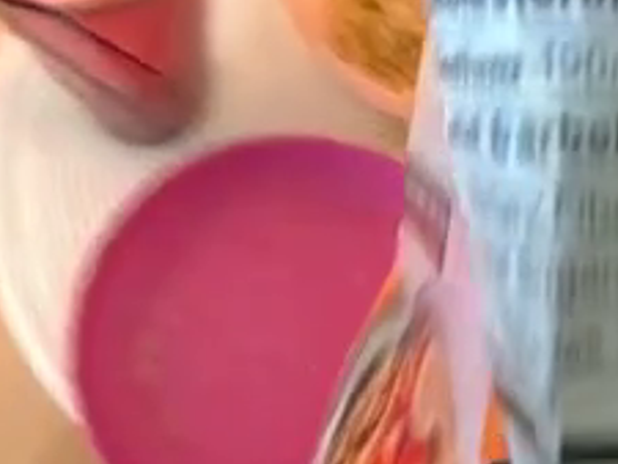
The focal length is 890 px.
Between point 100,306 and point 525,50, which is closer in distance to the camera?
point 525,50

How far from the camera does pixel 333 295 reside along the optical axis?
43.2cm

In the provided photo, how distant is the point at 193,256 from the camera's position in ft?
1.425

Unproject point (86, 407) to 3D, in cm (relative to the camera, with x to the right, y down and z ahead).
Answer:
(-9.5, 7.7, 39.9)

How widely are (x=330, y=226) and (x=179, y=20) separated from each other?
0.136 metres

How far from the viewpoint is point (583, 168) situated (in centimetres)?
5.9

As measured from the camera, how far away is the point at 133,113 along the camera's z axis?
0.406m

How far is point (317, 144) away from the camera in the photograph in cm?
43.0

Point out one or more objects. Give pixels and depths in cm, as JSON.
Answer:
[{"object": "magenta plate", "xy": [229, 339], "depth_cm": 42.7}]

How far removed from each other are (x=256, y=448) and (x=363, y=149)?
5.84 inches

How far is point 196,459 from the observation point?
1.333 ft

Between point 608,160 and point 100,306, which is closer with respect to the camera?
point 608,160

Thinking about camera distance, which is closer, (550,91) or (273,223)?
(550,91)

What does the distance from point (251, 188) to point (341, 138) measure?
53 millimetres

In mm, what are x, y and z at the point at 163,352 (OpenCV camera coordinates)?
(-66, 57, 425)

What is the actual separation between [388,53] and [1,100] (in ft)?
0.607

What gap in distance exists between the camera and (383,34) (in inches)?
17.84

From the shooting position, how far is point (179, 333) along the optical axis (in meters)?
0.427
